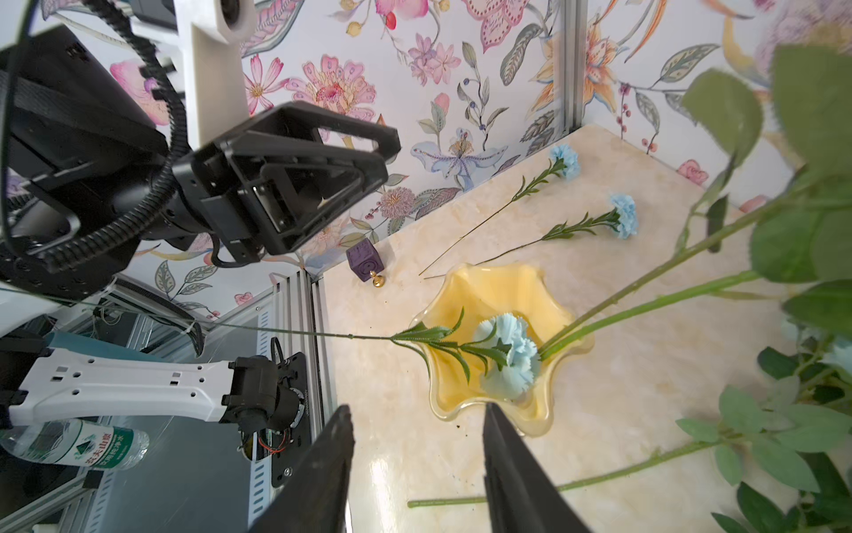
the green flower stem at (584, 332) sideways distance from gripper: right by 12 centimeters
sensor-to-green flower stem at (584, 332) distance: 22 centimeters
the vase side relative to gripper (left/right): right
the vase along-axis offset from the jaw tips: 19 centimeters
